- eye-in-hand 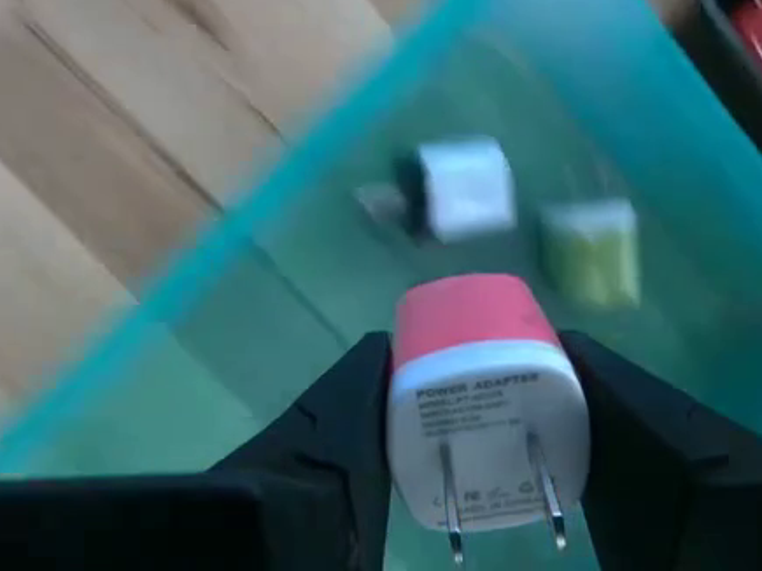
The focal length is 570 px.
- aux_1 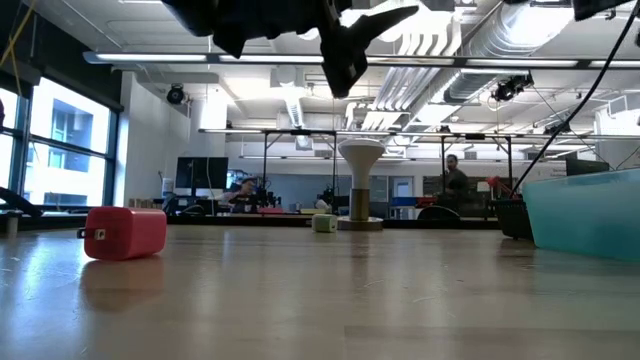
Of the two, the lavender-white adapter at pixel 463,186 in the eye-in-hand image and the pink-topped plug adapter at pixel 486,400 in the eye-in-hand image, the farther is the lavender-white adapter.
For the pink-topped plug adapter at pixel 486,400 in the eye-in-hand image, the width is 0.029m.
